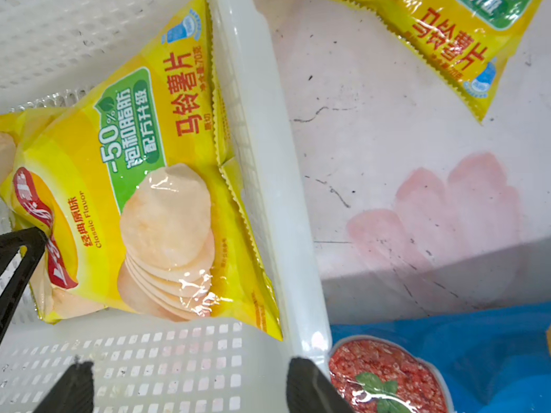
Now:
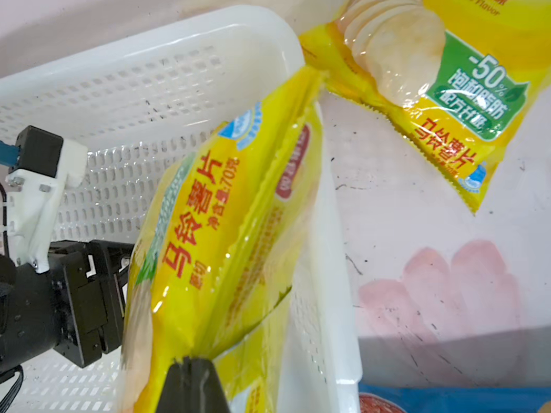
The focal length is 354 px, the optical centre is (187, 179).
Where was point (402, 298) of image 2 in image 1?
[395, 227]
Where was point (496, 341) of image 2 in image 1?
[494, 260]
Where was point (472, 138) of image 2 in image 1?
[483, 29]
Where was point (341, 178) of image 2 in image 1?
[321, 99]
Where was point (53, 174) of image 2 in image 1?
moved
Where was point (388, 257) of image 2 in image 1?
[378, 185]
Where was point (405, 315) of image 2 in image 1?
[397, 245]
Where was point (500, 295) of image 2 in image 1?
[500, 211]
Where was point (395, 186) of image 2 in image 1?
[383, 101]
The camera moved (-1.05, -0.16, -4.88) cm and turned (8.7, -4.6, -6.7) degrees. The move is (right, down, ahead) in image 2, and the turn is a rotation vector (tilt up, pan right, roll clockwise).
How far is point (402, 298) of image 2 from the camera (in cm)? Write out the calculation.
Match in image 1: (395, 227)
Lens distortion: small, but non-square pixels can throw off triangulation
Depth by eye ≈ 27.1 cm
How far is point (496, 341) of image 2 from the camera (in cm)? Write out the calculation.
Match in image 1: (494, 260)
Lens distortion: small, but non-square pixels can throw off triangulation
Depth by eye ≈ 25.2 cm
